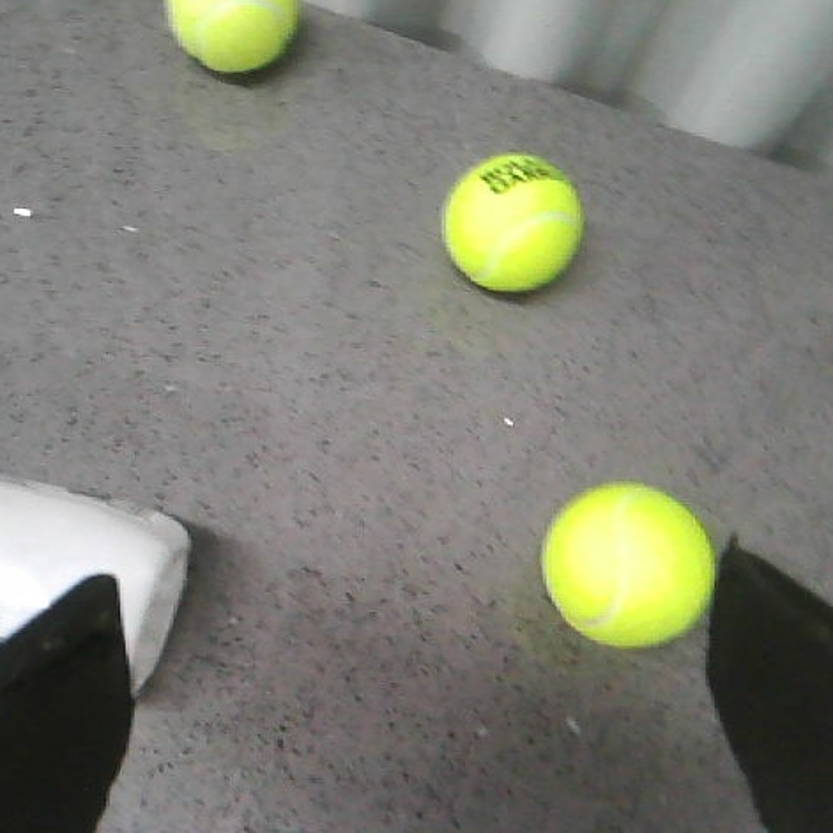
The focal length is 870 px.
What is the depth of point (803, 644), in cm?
9.1
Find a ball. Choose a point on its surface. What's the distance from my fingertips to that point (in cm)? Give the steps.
Where the fingertips would meet: at (425, 627), depth ≈ 11.7 cm
Ball: at (630, 565), depth ≈ 33.4 cm
Ahead = object depth - fingertip depth = 33.4 - 11.7 = 21.7 cm
Right of the fingertips ≈ 8.4 cm
Down from the fingertips ≈ 3.6 cm
Total distance = √(ahead² + right² + down²) = √(21.7² + 8.4² + 3.6²) = 23.5 cm
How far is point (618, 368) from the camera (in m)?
0.451
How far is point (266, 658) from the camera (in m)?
0.357
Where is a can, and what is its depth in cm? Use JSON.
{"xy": [4, 577], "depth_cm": 28.7}
